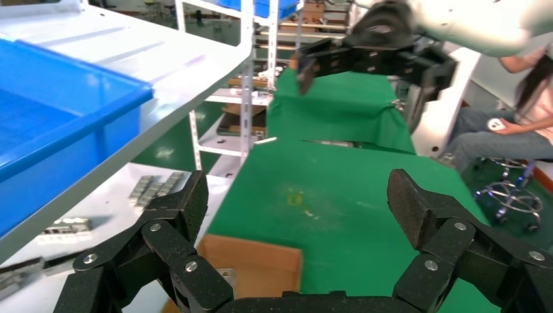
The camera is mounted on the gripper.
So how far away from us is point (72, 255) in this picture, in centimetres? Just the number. 61.6
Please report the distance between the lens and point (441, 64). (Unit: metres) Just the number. 0.257
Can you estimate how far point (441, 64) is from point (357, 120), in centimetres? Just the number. 115.6
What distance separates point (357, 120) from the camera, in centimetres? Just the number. 138.3
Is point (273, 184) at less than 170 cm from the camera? yep
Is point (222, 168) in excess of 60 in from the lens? yep
